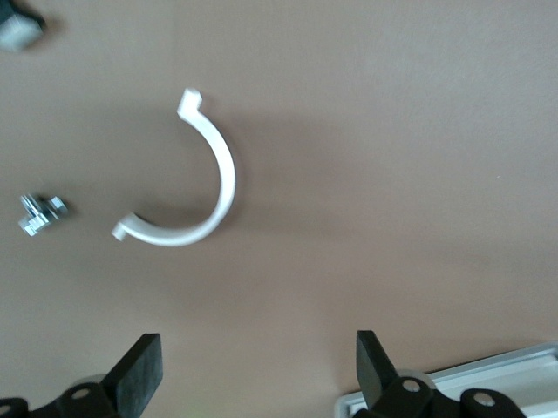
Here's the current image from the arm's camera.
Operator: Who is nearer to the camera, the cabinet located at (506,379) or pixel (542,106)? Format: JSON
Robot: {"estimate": "pixel (542,106)"}
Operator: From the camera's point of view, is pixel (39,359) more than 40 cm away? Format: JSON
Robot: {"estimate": true}
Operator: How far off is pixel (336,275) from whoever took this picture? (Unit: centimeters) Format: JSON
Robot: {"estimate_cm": 40.4}
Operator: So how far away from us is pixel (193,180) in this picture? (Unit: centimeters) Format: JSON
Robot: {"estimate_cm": 38.4}
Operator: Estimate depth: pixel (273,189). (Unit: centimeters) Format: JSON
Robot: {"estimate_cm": 37.6}
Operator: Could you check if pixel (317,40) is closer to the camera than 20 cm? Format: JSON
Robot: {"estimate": false}
